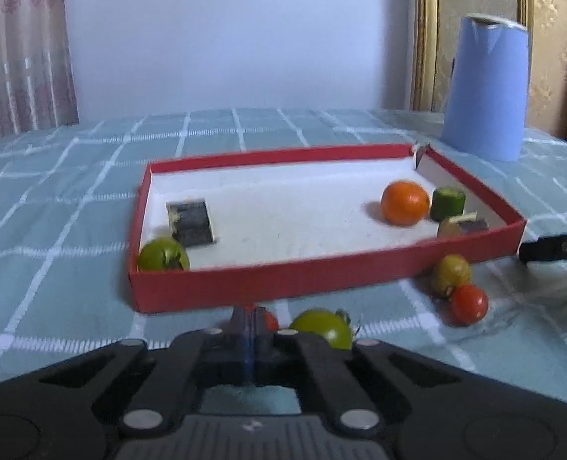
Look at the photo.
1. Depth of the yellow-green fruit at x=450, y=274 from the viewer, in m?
Approx. 0.229 m
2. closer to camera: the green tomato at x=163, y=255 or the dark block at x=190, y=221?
The green tomato
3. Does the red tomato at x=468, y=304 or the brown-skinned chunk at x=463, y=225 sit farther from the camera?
The brown-skinned chunk
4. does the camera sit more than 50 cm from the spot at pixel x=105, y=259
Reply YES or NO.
NO
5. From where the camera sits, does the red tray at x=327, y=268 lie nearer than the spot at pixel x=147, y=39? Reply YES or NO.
YES
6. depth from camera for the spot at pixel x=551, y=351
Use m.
Approx. 0.178 m
